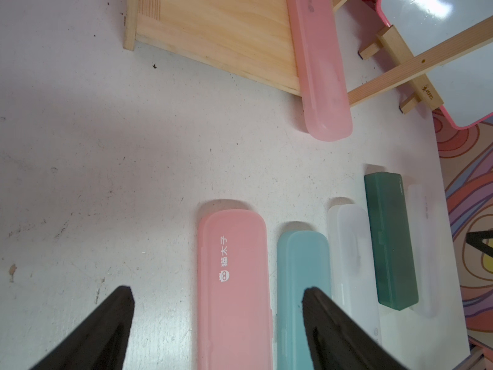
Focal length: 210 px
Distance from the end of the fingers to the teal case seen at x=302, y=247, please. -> approximately 17.9 cm
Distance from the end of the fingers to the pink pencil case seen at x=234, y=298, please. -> approximately 11.4 cm
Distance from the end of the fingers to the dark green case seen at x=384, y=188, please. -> approximately 36.2 cm
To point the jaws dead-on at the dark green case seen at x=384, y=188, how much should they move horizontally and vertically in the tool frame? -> right: 26.7 cm, down: 7.2 cm
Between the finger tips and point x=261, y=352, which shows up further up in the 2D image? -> the finger tips
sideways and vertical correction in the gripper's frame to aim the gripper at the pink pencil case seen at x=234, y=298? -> right: 1.3 cm, down: 9.2 cm
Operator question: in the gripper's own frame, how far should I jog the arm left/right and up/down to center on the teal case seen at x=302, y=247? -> right: 9.7 cm, down: 8.7 cm
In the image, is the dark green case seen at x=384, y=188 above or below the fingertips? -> above
